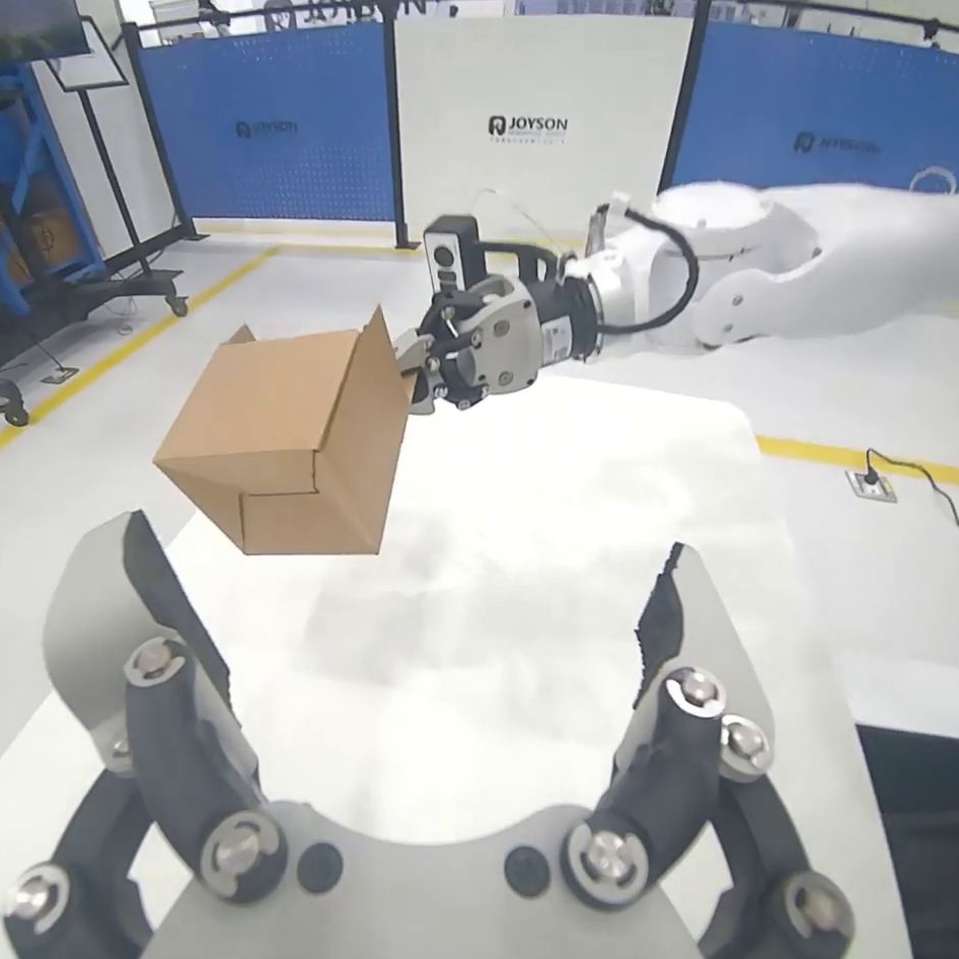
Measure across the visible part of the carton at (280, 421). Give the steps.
Real size: about 10.6 cm
Endpoints: (280, 339), (282, 553)
Size in pixels = sqrt((282 - 280)^2 + (553 - 339)^2) = 214 px
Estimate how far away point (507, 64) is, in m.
2.21
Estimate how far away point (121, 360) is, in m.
2.06
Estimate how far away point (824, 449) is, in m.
1.53
